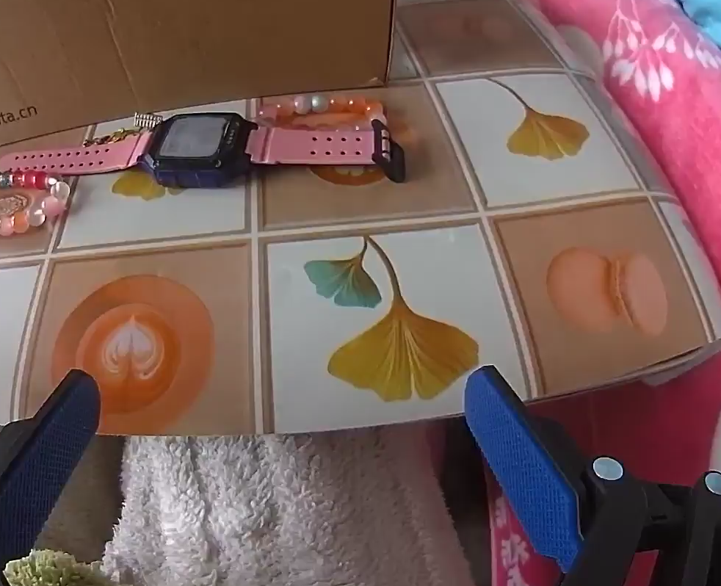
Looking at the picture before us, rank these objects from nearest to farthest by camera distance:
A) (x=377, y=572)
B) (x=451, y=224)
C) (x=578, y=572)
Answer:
(x=578, y=572) < (x=377, y=572) < (x=451, y=224)

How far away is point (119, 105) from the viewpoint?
0.221 m

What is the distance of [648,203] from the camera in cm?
20.9

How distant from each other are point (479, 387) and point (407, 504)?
3.44 inches

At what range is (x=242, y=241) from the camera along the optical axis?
0.192 metres

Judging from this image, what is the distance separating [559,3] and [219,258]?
1.336ft

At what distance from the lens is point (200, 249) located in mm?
189

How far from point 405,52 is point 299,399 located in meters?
0.230

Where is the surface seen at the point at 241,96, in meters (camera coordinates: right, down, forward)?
(-0.067, -0.114, 0.238)

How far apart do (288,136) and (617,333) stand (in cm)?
18.0

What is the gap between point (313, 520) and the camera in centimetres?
16.1

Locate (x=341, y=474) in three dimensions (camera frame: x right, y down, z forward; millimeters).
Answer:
(-6, 73, 172)

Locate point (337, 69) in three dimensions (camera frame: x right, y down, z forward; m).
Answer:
(-0.010, -0.126, 0.234)

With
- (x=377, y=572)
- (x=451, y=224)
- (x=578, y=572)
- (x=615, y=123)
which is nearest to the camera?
(x=578, y=572)

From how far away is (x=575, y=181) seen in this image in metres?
0.214

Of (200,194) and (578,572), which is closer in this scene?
(578,572)

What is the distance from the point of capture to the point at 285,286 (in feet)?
0.598

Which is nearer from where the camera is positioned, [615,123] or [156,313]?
[156,313]

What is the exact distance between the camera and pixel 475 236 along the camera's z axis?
7.81 inches

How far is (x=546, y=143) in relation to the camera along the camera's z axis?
225mm

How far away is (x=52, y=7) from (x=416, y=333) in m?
0.234

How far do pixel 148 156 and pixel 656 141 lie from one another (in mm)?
336
